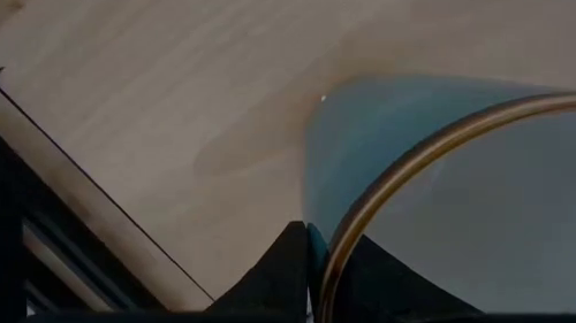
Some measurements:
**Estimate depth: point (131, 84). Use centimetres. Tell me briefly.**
Looks like 19.9 cm.

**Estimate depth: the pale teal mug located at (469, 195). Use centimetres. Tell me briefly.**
Looks like 17.6 cm.

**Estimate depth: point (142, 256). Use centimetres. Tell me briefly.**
Looks like 29.0 cm.

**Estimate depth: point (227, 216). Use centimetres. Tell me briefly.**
Looks like 22.7 cm.

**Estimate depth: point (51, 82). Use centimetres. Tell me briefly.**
Looks like 19.9 cm.

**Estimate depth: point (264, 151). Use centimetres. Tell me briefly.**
Looks like 21.1 cm.

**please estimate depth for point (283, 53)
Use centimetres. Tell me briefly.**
The depth is 19.1 cm.

